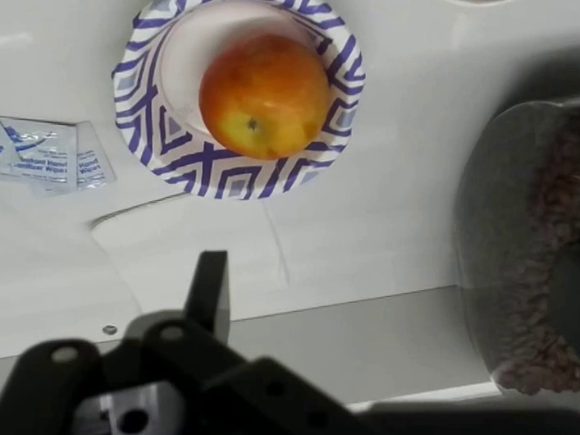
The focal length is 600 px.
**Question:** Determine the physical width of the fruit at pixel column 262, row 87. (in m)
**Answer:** 0.074

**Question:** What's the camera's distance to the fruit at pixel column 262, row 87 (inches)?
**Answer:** 12.9

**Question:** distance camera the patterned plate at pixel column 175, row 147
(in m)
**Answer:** 0.382

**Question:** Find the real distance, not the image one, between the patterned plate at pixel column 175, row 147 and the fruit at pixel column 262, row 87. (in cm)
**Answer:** 8.3

